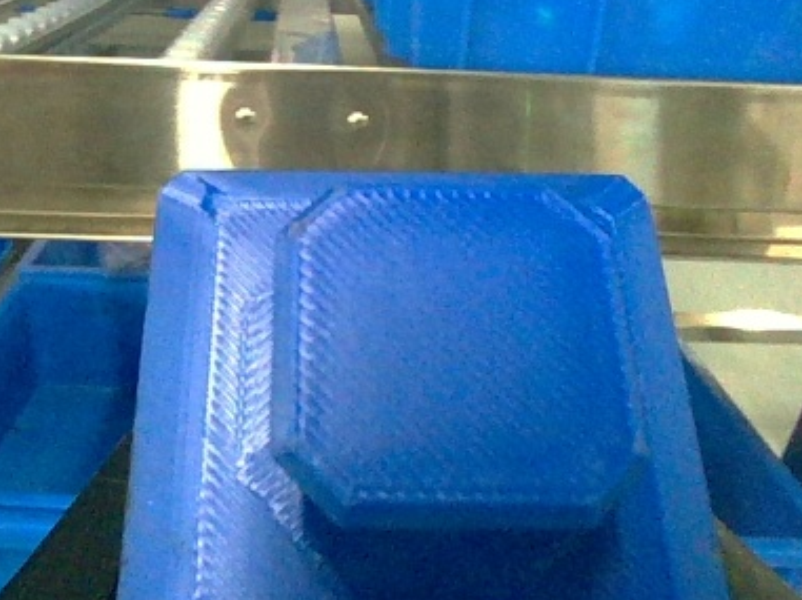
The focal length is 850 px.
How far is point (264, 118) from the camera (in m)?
0.43
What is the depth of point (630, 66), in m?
0.43
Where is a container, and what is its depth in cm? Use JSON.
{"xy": [419, 500], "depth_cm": 5.7}
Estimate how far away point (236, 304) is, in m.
0.06
